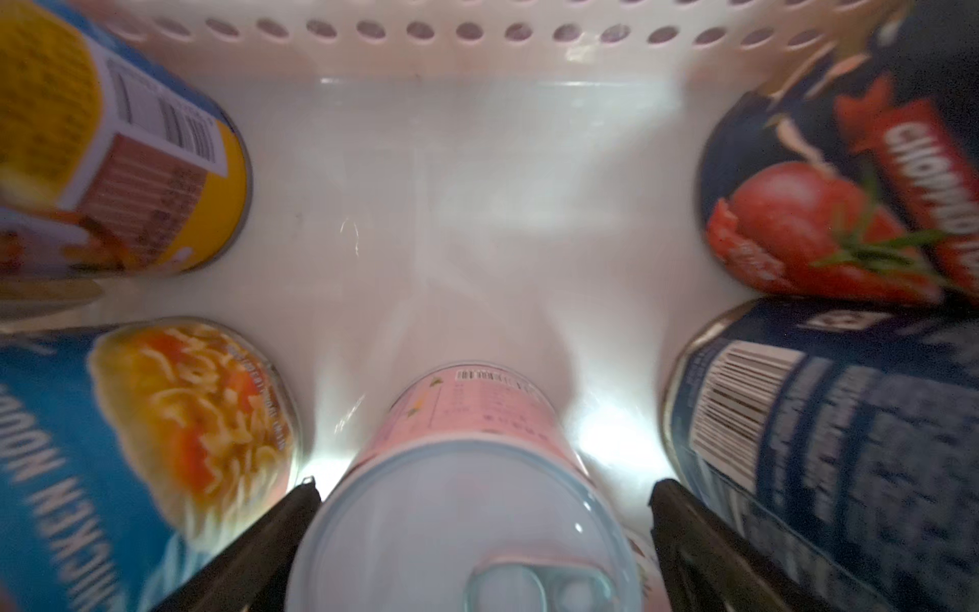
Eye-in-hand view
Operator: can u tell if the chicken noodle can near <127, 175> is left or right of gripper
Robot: left
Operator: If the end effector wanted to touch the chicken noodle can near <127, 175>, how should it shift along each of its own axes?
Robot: 8.6 cm to the left, then 7.7 cm up, then 2.4 cm forward
